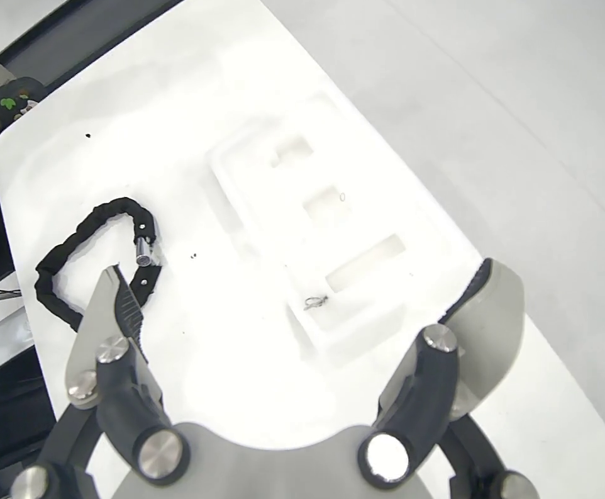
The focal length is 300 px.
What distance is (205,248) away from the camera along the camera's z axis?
41.9 centimetres

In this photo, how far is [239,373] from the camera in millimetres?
374

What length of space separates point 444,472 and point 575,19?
1625 mm

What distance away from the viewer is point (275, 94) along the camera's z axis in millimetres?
459

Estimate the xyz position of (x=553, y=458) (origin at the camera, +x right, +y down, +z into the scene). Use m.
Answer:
(0.268, 0.222, 0.305)

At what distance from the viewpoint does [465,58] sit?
3.629 feet

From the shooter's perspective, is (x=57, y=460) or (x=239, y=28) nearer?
(x=57, y=460)

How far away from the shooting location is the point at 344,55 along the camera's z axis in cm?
119.4

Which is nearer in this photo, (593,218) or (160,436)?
(160,436)

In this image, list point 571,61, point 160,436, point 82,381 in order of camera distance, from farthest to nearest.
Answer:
point 571,61 > point 82,381 > point 160,436

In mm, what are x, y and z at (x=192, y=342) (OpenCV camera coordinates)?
(-150, 124, 392)

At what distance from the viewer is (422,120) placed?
1.074 m

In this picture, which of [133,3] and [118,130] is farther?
[133,3]

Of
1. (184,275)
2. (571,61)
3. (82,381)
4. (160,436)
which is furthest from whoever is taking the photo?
(571,61)

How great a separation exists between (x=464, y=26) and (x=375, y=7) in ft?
1.214

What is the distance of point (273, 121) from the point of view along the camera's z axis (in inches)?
15.97

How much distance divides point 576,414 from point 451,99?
1.074 meters

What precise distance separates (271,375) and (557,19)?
1627 mm

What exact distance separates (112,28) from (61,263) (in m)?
0.862

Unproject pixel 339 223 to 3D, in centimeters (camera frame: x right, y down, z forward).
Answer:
(4.3, -3.2, 37.2)

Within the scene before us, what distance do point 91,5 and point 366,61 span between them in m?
1.011

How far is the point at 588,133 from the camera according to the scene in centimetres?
97.0

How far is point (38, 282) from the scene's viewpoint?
0.412 m
